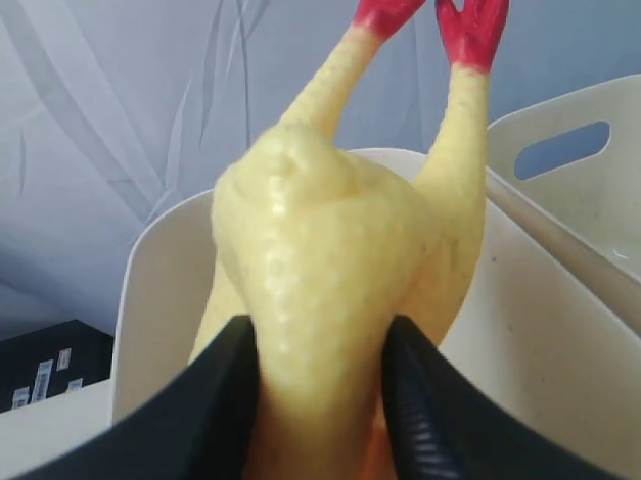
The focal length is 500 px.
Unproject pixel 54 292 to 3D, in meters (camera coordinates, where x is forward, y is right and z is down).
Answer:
(0.566, -0.296, 0.058)

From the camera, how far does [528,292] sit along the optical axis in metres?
0.231

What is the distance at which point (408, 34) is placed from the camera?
0.434 metres

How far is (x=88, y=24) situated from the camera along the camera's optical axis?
0.372 m

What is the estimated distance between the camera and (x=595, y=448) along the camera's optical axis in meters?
0.195

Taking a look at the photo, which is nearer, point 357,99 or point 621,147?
point 621,147

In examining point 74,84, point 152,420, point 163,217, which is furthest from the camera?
point 74,84

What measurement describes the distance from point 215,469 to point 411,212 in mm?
64

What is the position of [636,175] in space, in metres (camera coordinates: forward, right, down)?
(0.365, 0.226, -0.047)

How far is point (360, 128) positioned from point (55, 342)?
1.803ft

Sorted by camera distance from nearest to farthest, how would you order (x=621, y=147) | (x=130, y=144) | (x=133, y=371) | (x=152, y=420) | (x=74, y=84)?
(x=152, y=420), (x=133, y=371), (x=621, y=147), (x=74, y=84), (x=130, y=144)

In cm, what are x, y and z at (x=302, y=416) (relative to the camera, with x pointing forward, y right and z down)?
(9.7, -0.3, 3.3)

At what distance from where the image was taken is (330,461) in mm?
101

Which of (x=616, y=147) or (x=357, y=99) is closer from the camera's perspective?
(x=616, y=147)

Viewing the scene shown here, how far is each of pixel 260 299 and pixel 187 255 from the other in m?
0.213

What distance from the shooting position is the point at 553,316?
0.703 feet

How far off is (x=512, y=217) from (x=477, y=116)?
0.112m

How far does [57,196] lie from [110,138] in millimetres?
84

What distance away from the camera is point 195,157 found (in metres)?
0.455

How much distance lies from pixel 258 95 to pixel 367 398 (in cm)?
36.9

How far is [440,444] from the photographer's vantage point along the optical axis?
0.242 feet

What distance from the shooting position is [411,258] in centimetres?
10.9
